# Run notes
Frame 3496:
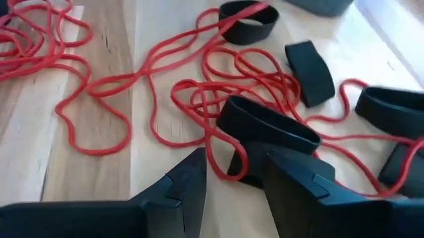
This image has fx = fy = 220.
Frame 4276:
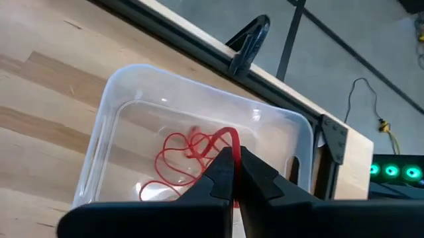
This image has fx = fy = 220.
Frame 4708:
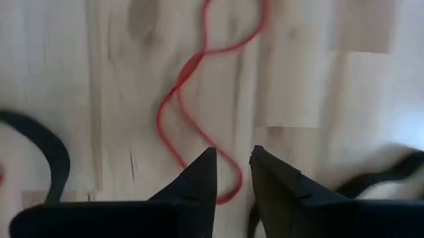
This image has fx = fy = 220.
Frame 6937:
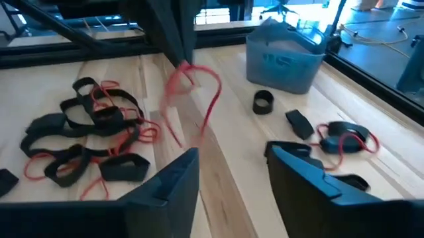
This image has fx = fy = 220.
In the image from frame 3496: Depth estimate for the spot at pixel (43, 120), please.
0.128 metres
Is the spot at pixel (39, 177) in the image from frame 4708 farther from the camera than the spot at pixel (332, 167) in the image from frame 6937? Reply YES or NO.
NO
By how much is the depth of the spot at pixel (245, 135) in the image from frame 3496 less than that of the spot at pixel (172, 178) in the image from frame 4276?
0.111 metres
